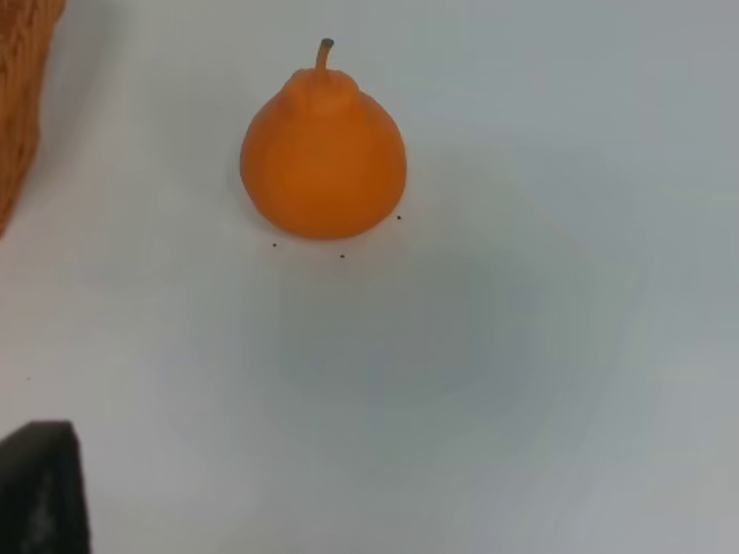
What distance is the spot at pixel (59, 64) from the camera at in centimeters? Tell me briefly. I'd say 59.4 cm.
How far from the camera would you say the orange seen at (325, 153) is in centimeters? Tell me briefly. The camera is 45.9 cm from the orange seen at (325, 153).
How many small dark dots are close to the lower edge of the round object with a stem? Three
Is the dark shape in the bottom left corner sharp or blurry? It looks blurry, with soft edges.
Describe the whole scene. An orange fruit-like object with a short stem sits on a plain pale surface marked with a few small dark dots. Part of a brown, woven-looking object shows at the upper left edge, and a dark, blurry shape fills the bottom left corner. The rest of the surface is mostly empty, with soft shadows across it.
